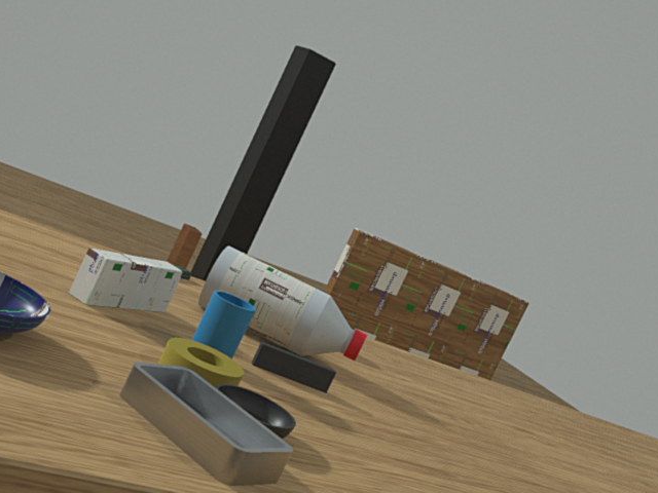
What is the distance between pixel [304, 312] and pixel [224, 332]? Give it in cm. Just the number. 16
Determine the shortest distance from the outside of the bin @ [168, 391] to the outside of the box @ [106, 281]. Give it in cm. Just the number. 16
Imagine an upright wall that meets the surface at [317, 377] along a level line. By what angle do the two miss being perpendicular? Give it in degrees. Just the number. 90
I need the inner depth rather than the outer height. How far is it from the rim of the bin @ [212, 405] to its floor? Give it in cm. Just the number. 2
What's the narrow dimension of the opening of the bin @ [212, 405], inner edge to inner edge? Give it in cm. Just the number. 5
